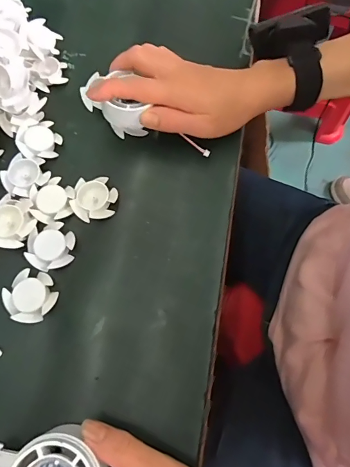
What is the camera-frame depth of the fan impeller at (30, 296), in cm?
31.1
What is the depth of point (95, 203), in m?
0.334
